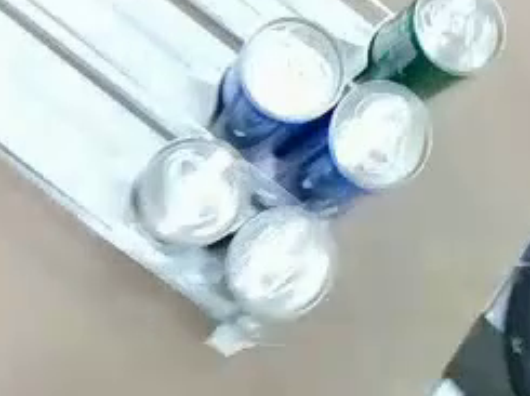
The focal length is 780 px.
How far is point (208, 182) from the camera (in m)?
0.37
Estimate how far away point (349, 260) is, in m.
0.51
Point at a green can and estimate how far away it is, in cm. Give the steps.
Position in the image: (446, 33)
Endpoints: (402, 9), (461, 79)
Size in pixels = √((461 - 402)² + (79 - 9)²) = 92 px
Actual size ≈ 4.7 cm
Depth = focal length · actual size / size in pixels = 780 · 4.7 / 92 = 39.8 cm
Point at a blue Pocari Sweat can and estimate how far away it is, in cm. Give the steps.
Position in the image: (284, 81)
Endpoints: (241, 54), (310, 123)
Size in pixels = √((310 - 241)² + (123 - 54)²) = 98 px
Actual size ≈ 4.6 cm
Depth = focal length · actual size / size in pixels = 780 · 4.6 / 98 = 36.6 cm
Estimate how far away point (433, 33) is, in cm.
38.4
